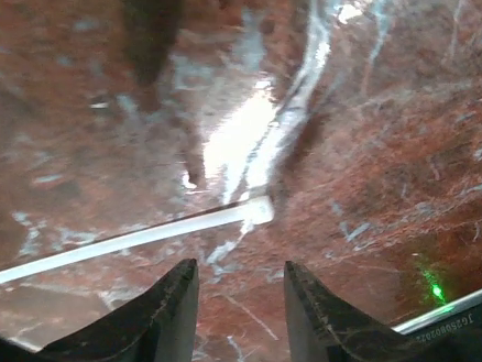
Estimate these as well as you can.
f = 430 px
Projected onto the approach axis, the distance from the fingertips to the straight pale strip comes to 2 centimetres.
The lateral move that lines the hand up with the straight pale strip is 1 centimetre to the right.
